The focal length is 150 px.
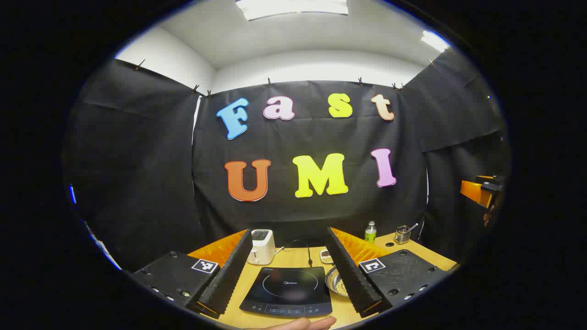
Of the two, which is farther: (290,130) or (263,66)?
(263,66)

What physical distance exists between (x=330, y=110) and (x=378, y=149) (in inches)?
17.99

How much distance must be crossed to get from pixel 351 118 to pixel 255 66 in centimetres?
154.5

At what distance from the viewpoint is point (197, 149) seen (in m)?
0.92

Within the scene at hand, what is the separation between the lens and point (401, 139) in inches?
32.27

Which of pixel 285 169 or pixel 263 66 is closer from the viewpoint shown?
pixel 285 169

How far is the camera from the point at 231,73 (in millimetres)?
1541

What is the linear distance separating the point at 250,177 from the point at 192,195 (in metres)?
0.46

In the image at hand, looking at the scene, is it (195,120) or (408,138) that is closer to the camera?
(408,138)

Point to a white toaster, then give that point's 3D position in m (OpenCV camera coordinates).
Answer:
(262, 246), at (-0.125, 0.390, 0.540)

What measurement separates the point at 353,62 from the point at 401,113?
2.974 ft

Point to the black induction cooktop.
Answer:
[286, 291]

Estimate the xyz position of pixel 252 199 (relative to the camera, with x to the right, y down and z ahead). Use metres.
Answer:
(-0.243, 0.229, 0.875)

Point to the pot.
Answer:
[334,280]

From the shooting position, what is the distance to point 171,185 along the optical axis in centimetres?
69.3

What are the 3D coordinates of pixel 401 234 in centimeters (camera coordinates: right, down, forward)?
(57.1, 39.9, 51.4)

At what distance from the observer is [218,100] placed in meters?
1.01

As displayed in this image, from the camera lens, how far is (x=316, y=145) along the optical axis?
933 millimetres

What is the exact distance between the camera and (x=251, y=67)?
149.2 centimetres

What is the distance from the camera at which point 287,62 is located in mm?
1356
